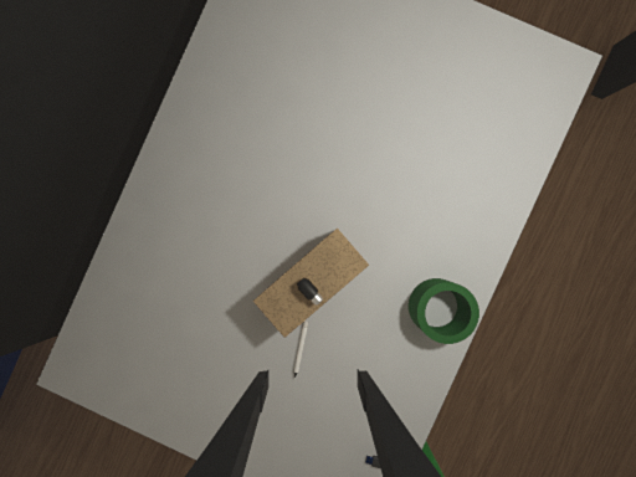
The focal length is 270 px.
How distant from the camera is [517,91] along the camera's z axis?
497mm

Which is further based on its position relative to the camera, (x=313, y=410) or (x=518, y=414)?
(x=518, y=414)

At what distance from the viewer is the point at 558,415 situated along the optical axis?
1.086m

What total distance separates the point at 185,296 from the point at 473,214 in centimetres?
55.7

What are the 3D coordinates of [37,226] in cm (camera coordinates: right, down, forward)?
(-52.7, -2.2, 51.1)

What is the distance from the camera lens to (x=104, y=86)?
0.517 m

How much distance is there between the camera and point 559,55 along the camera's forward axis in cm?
49.6

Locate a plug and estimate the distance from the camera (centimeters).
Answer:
[309,291], 40.1 centimeters

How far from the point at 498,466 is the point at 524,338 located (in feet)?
1.725

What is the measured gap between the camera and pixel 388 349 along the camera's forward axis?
1.647 feet

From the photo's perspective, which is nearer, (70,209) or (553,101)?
(553,101)

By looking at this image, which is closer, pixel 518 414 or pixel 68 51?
pixel 68 51

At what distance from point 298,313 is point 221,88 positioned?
0.434m

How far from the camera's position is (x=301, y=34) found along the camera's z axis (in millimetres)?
505

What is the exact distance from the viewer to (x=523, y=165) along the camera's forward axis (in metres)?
0.497

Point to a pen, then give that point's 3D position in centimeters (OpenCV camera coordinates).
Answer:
[301,348], at (-3.1, 20.1, 49.6)

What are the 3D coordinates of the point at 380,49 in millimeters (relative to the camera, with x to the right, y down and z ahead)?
(116, -351, 502)

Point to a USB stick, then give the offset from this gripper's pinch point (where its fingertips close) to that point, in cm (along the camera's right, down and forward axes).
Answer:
(373, 461), offset (10.4, 33.6, 35.7)

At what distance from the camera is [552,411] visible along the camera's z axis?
42.79 inches

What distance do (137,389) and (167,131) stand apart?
1.609 feet

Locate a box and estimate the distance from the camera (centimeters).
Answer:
(321, 271), 42.3 centimeters
